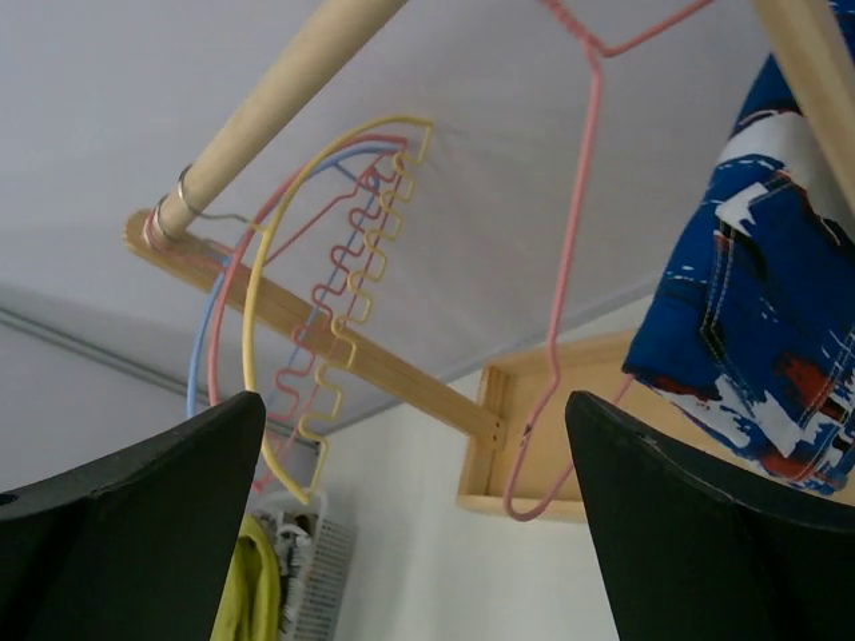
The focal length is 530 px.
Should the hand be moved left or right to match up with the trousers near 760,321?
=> right
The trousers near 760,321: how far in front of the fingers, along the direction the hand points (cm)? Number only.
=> 10.7
